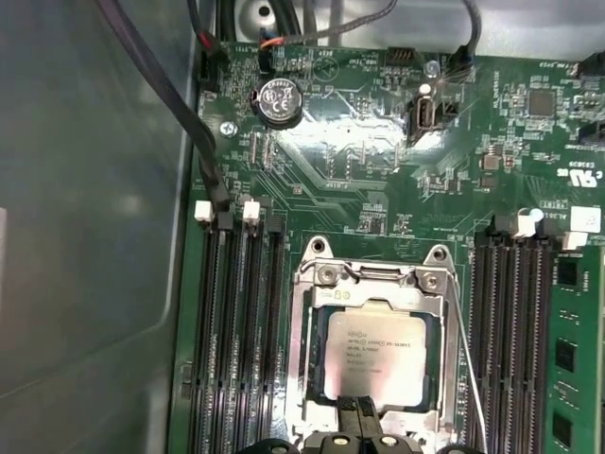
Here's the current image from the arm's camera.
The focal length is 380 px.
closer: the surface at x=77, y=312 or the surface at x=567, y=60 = surface at x=77, y=312
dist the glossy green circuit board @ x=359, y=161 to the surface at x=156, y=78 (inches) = 3.7
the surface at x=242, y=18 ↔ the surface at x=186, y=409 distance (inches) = 7.3
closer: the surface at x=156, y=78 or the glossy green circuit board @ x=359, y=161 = surface at x=156, y=78
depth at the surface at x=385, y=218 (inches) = 6.5
